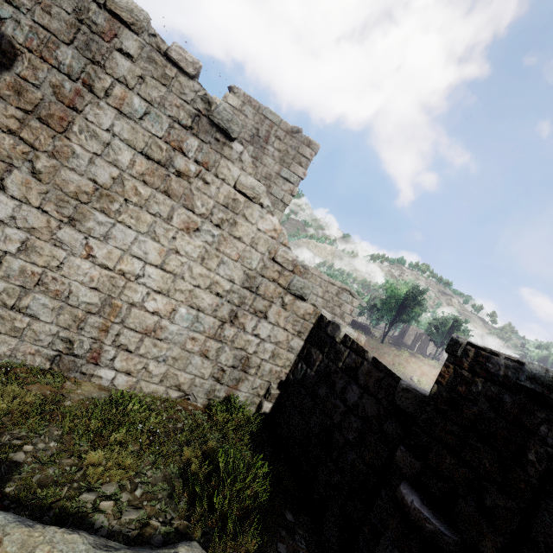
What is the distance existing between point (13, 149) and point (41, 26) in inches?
85.7

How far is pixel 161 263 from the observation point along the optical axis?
5965mm

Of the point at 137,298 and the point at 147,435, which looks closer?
the point at 147,435

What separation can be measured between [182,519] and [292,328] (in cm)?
448

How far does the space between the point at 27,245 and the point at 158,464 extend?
14.9ft

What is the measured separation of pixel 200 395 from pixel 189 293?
255 cm

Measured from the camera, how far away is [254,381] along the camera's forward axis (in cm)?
725

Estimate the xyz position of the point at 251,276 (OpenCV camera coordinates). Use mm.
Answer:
(-605, -11, 6797)

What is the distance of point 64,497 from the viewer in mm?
3406

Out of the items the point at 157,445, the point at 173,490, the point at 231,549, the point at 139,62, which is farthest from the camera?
the point at 139,62

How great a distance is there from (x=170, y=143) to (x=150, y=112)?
2.09 feet

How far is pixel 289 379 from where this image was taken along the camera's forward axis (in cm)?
744

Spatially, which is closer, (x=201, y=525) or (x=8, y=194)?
(x=201, y=525)

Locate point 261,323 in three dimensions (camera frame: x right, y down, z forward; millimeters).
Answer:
(-387, 1205, 7078)

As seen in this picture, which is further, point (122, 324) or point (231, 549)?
point (122, 324)

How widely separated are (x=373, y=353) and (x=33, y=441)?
45432 millimetres

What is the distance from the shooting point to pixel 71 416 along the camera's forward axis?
4395mm

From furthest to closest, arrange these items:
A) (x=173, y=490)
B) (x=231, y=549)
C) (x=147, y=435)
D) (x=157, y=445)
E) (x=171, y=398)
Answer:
(x=171, y=398)
(x=147, y=435)
(x=157, y=445)
(x=173, y=490)
(x=231, y=549)

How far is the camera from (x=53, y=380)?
5.29 m

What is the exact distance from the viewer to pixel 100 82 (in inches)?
204

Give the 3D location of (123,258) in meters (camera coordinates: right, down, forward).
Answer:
(-3.14, -0.36, 5.69)

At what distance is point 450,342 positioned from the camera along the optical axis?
3.98 metres

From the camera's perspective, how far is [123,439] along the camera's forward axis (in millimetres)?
4430
